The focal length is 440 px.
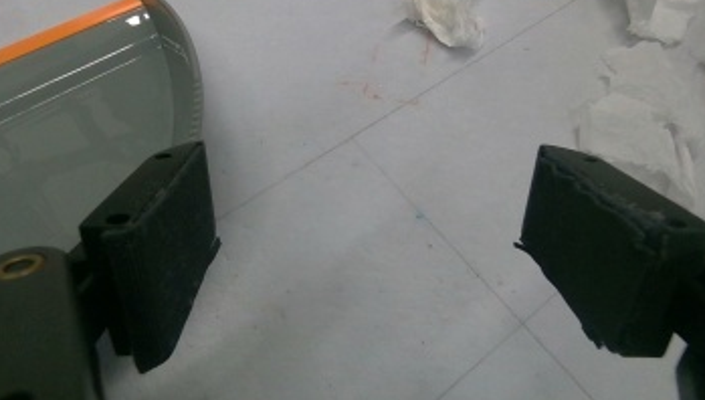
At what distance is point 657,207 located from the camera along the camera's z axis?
7.7 cm

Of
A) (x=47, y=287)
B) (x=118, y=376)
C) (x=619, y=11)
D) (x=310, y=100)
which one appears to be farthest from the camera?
(x=619, y=11)

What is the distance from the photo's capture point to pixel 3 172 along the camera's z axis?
166 millimetres

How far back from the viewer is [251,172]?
6.71 inches

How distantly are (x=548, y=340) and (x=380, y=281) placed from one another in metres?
0.058

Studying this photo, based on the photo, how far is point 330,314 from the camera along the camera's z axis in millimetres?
146

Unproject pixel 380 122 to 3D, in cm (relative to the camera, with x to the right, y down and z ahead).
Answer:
(1.2, -3.2, 18.3)

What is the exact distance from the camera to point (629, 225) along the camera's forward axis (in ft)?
0.244

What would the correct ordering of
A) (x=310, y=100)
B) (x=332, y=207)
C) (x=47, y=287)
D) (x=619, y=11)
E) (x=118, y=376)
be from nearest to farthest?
(x=47, y=287), (x=118, y=376), (x=332, y=207), (x=310, y=100), (x=619, y=11)

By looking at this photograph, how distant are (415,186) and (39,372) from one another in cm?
13.5

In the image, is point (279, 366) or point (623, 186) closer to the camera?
point (623, 186)

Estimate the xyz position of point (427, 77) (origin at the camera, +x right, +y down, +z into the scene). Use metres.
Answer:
(0.033, -0.054, 0.194)

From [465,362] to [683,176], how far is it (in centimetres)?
11.3

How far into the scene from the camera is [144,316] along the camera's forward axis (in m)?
0.077

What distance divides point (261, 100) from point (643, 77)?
165mm

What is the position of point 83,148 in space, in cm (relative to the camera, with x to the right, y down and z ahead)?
(-10.7, -2.0, 17.2)

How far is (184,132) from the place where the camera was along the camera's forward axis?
169mm

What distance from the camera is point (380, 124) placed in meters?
0.183

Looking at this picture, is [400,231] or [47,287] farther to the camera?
[400,231]

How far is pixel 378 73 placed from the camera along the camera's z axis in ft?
0.641

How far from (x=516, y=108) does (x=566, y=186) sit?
0.108 m

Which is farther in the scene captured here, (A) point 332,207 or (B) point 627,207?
(A) point 332,207

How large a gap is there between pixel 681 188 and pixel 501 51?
0.092m
